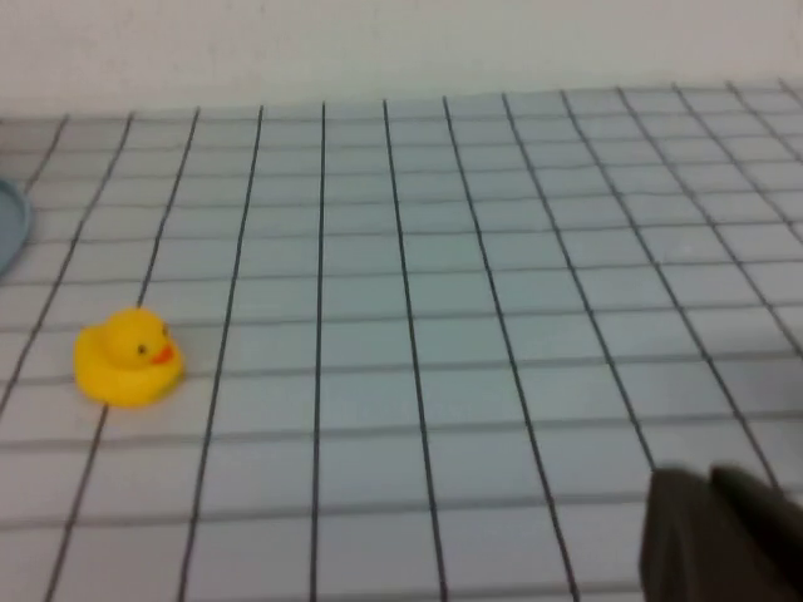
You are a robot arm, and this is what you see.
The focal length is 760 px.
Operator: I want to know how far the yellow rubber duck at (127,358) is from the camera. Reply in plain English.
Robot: From where the picture was taken, the yellow rubber duck at (127,358) is about 0.281 m away.
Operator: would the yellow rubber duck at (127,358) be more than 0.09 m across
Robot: No.
